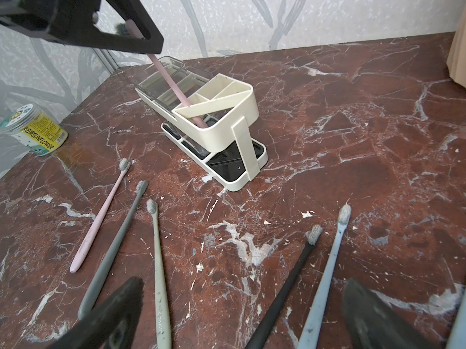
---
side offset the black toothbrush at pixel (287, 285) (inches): right by 2
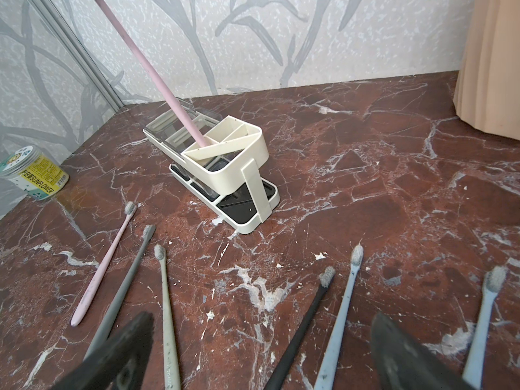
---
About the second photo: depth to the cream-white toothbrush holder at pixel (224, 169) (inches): 9
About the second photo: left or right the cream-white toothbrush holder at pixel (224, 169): left
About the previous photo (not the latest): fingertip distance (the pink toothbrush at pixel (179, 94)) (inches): 8
